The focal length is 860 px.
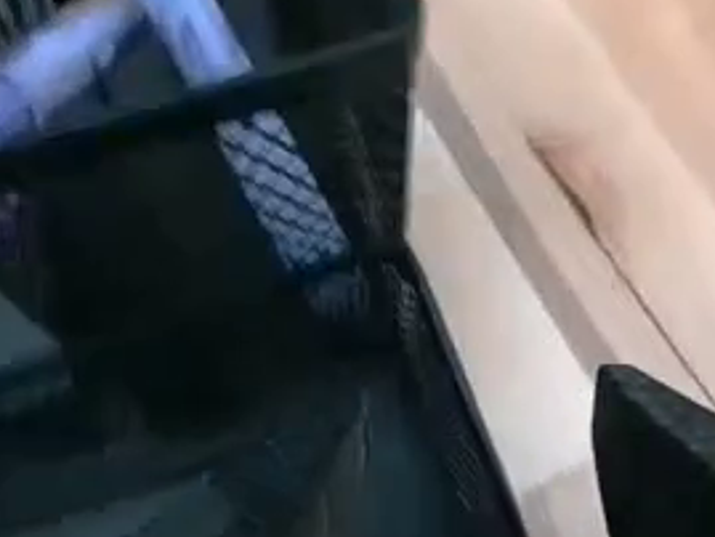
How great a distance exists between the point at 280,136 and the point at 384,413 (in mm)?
73

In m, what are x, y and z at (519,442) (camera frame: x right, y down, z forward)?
(0.031, 0.033, 0.163)

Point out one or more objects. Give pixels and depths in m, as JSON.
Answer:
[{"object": "long wall", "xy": [434, 344], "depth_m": 0.167}]

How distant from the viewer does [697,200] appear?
18.0 cm

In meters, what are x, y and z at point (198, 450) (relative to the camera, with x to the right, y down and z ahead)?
(-0.030, 0.034, 0.164)

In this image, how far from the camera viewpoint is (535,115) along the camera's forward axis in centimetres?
18.9

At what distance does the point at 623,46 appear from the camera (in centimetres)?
19.5

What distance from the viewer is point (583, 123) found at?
7.40 inches

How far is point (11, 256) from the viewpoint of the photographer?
0.372ft

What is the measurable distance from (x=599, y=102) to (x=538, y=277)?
0.149 feet

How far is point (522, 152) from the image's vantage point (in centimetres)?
18.6

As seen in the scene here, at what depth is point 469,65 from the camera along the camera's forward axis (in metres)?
0.195

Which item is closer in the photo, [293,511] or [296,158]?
[293,511]

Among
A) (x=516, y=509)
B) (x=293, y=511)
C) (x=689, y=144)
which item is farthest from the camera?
(x=689, y=144)

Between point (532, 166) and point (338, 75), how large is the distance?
9.4cm

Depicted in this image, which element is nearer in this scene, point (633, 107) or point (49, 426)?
point (49, 426)

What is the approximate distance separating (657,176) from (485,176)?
37mm

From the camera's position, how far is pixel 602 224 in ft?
0.587
